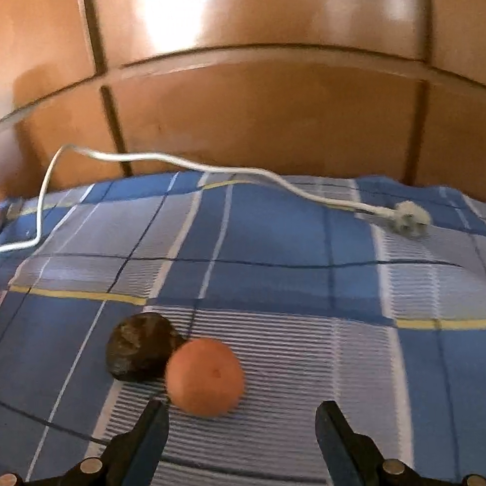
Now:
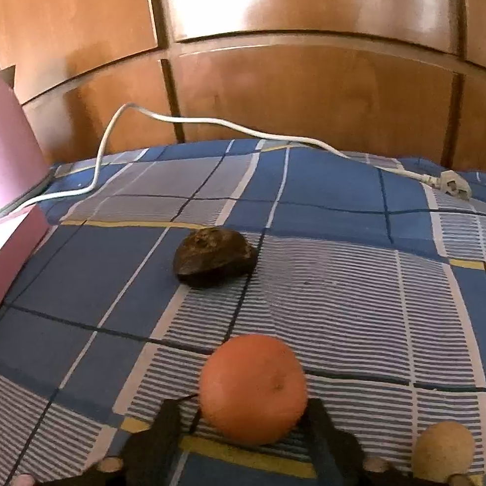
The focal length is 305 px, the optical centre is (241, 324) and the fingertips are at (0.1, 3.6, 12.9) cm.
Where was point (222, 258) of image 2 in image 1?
[148, 356]
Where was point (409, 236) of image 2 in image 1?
[353, 295]
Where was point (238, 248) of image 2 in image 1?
[163, 343]
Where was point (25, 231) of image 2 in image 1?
out of view
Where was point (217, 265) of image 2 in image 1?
[143, 365]
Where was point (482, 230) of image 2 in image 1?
[437, 283]
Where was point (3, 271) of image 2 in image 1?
out of view
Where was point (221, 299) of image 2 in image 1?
[153, 393]
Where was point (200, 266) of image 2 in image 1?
[128, 366]
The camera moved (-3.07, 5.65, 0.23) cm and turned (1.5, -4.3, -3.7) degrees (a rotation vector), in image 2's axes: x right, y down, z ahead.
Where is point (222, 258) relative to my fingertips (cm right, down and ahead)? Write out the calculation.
Same point in image 1: (148, 356)
Lens distortion: small
Without the rotation = (148, 356) rotated by (-1.5, 4.3, 3.7) degrees = (170, 358)
Parallax in y = 358 - 258 = 100 px
Pixels from centre = 358 - 324 = 34 px
Depth = (focal length * move down - pixels from centre * move ahead) / parallax = (305 * 5.65 - 34 * 0.23) / 100 = (1723.25 - 7.82) / 100 = 1715.43 / 100 = 17.2 cm
Right of the camera = (x - centre x) * depth / focal length = (222 - 241) * 17.2 / 305 = -1.1 cm
Down from the camera = (y - centre y) * depth / focal length = (258 - 324) * 17.2 / 305 = -3.7 cm
From the fingertips = (right, down, depth) - fingertips = (-1.1, -3.7, 17.2) - (0.1, 3.6, 12.9) = (-1.2, -7.3, 4.3) cm
If I closed now, would that point be between the fingertips? no
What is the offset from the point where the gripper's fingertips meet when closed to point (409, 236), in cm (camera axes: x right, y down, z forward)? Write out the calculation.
Same point in image 1: (353, 295)
Lens distortion: too large to triangulate
Depth by eye ~ 19.9 cm
Right of the camera ~ 12.7 cm
Down from the camera ~ -6.7 cm
From the fingertips = (right, down, depth) - fingertips = (12.7, -6.7, 19.9) - (0.1, 3.6, 12.9) = (12.6, -10.3, 7.0) cm
If I closed now, would that point be between the fingertips? no
